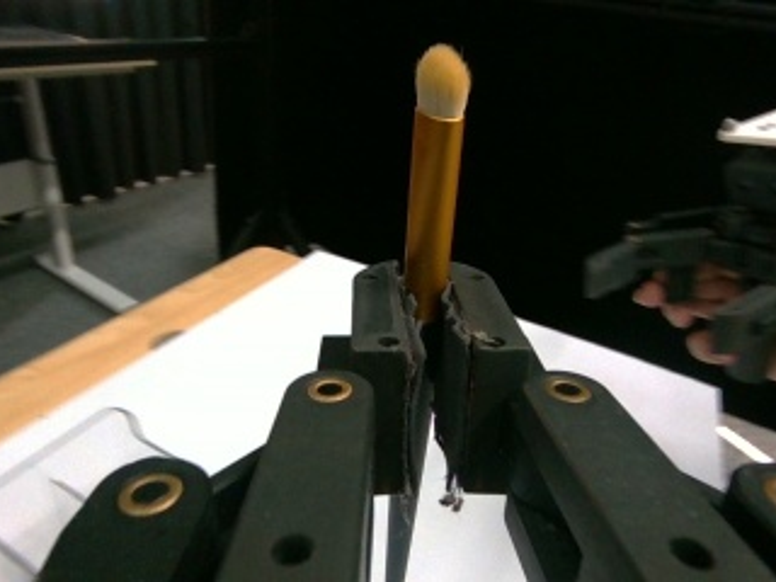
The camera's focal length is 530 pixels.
- the makeup brush measured length: 4.7 cm
